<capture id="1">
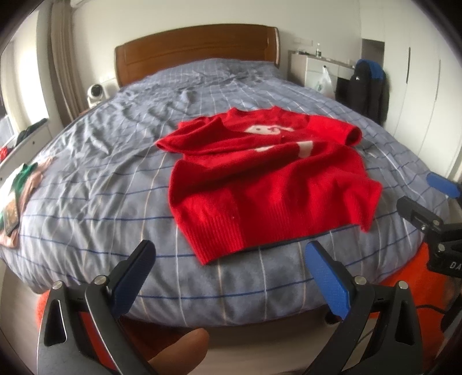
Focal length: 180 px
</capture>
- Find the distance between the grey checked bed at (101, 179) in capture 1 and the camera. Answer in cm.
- Approx. 28.5 cm.
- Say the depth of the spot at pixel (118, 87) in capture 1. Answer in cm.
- Approx. 151.0 cm.
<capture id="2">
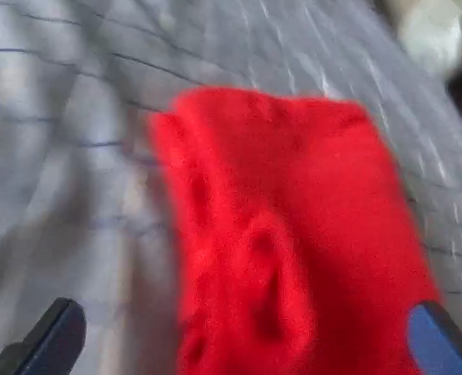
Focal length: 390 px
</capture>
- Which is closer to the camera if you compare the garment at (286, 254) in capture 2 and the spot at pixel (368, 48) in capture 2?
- The garment at (286, 254) in capture 2.
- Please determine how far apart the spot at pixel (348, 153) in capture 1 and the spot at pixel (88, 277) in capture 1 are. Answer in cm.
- Approx. 48.1 cm.
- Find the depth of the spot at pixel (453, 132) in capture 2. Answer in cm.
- Approx. 59.7 cm.
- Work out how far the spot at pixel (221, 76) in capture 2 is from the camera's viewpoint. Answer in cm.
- Approx. 32.4 cm.
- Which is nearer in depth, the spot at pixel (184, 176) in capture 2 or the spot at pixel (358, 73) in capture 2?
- The spot at pixel (184, 176) in capture 2.
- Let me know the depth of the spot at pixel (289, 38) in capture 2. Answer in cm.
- Approx. 47.4 cm.
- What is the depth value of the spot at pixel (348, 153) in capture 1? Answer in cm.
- Approx. 28.5 cm.
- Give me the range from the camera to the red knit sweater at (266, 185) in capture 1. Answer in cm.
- Approx. 23.7 cm.
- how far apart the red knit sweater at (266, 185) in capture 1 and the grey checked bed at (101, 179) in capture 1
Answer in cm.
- Approx. 30.5 cm.
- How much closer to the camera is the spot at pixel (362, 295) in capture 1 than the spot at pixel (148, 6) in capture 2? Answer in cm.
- 29.0 cm.
